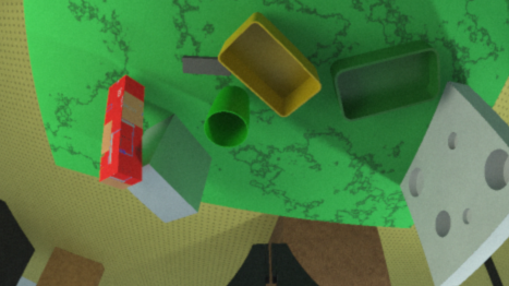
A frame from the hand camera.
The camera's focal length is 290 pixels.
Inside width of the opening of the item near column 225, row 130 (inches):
2.1
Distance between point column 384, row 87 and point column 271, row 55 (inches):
6.5
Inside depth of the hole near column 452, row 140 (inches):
0.5
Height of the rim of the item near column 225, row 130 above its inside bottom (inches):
2.7
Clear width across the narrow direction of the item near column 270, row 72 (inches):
2.5
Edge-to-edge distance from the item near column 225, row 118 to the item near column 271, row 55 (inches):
0.9
